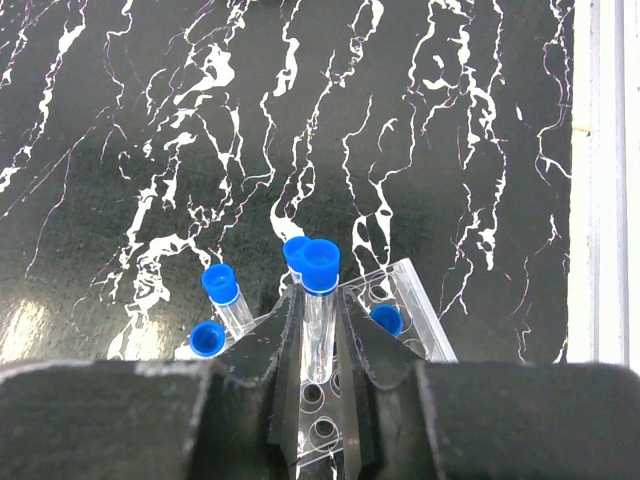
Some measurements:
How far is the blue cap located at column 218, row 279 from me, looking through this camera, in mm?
159mm.
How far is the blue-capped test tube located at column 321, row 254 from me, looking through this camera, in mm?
123mm.
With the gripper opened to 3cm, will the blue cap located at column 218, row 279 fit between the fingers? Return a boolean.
True
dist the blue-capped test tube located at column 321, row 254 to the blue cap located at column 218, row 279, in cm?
5.6cm.
